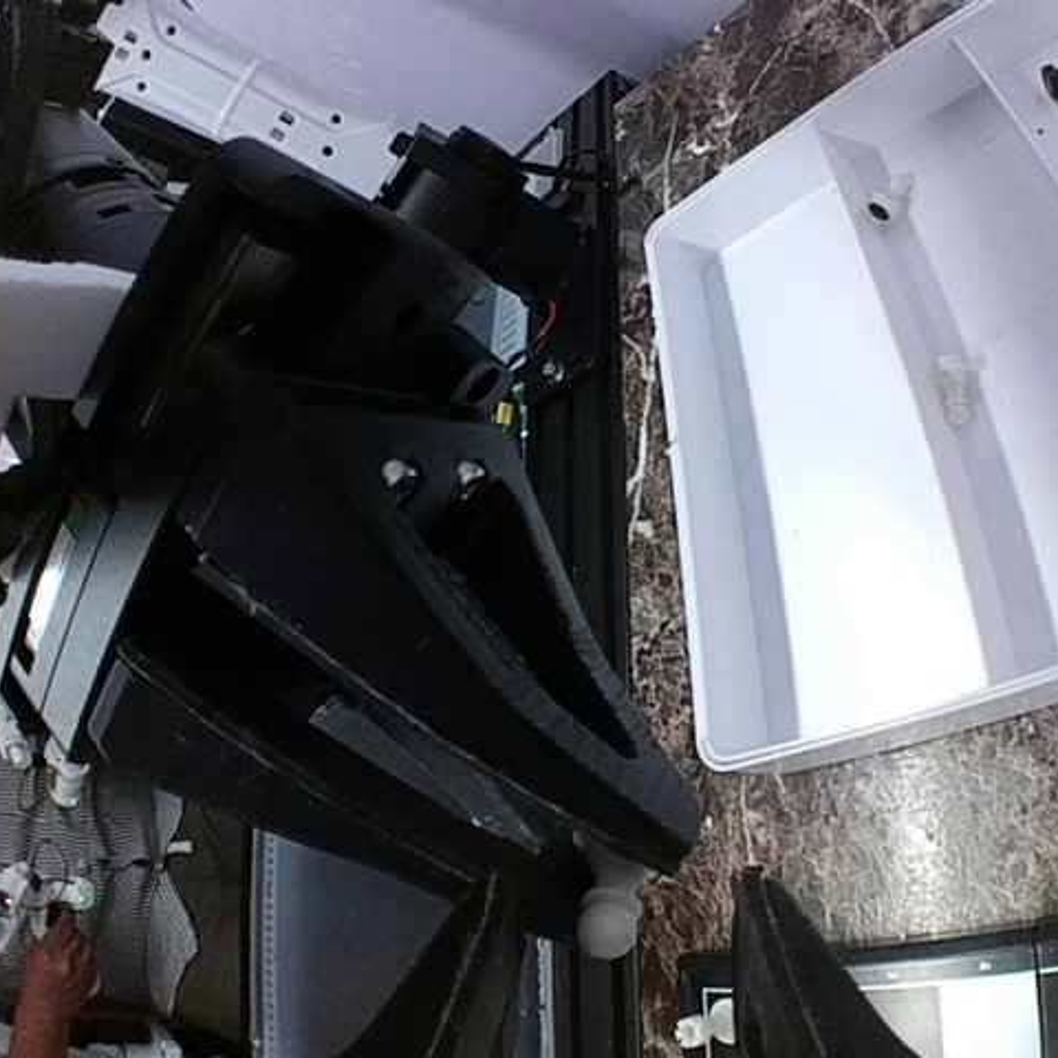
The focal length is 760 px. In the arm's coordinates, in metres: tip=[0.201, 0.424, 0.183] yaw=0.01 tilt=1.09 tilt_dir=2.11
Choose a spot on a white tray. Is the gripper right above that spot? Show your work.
White tray: at (904, 578)
Going straight down, the gripper lands at: (1002, 851)
Gap right in the picture ≈ -0.022 m
Gap up in the picture ≈ 0.099 m
Picture right, in the arm's axes = (cos(yaw), sin(yaw)) = (cos(0.01), sin(0.01)) = (1.000, 0.010)
Picture up, in the arm's axes = (-sin(yaw), cos(yaw)) = (-0.010, 1.000)
Move = gap right × picture right + gap up × picture up = -0.022 × (1.000, 0.010) + 0.099 × (-0.010, 1.000) = (-0.023, 0.099) m
Target = tip + move = (0.201, 0.424) + (-0.023, 0.099) = (0.178, 0.523) m
Distance to move = √((-0.023)² + 0.099²) = 0.102 m
Lined up (within 0.02 m)? 0.102 ≥ 0.02, so no
